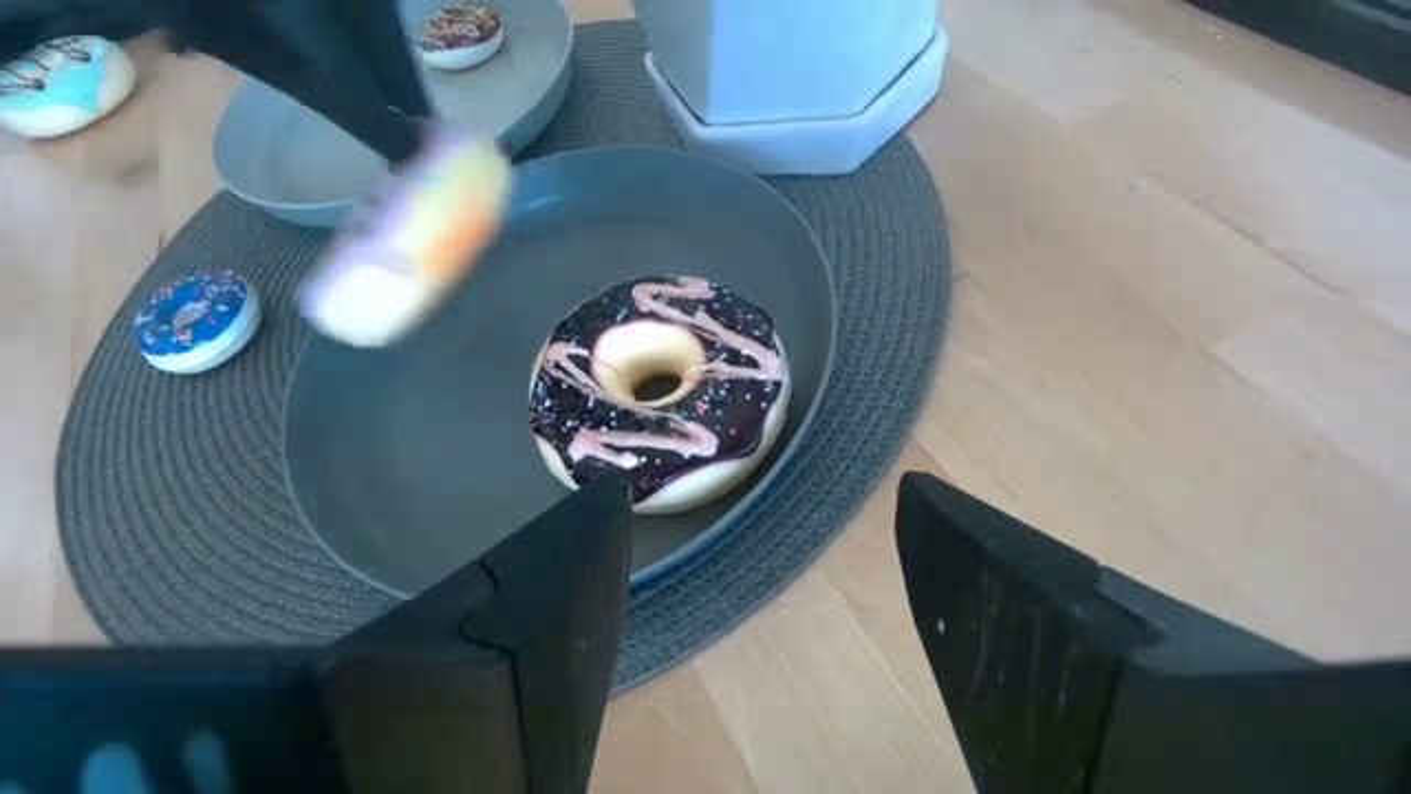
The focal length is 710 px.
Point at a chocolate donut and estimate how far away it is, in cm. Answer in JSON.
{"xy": [669, 334], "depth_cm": 23.2}
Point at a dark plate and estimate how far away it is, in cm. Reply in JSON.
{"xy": [419, 475], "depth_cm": 24.9}
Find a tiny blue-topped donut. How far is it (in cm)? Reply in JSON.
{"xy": [199, 318], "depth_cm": 29.6}
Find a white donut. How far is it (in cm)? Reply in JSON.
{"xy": [67, 84], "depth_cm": 43.9}
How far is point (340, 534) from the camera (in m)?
0.230
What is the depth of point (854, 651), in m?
0.191
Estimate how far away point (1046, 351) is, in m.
0.232
